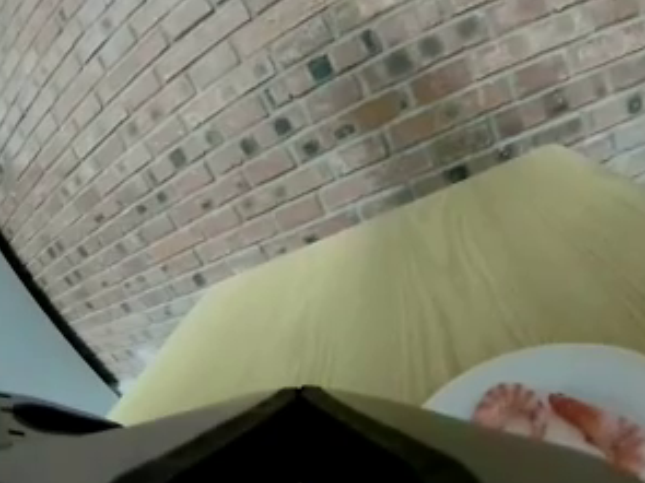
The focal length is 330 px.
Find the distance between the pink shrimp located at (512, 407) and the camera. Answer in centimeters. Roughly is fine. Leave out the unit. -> 13
